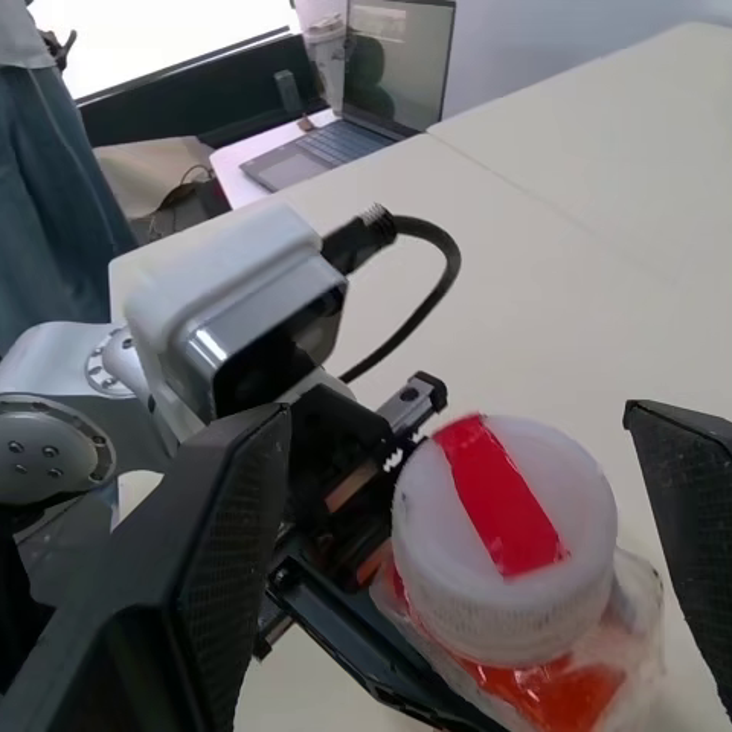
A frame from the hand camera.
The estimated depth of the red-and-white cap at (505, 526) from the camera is 10.0cm.
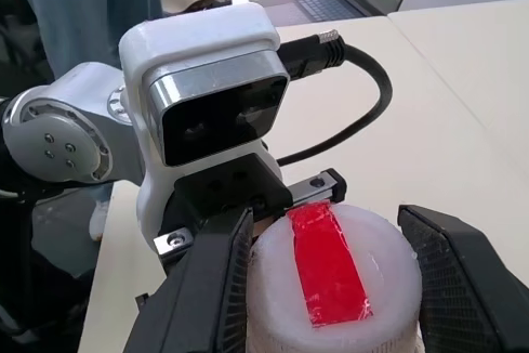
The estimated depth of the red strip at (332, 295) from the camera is 8.2cm.
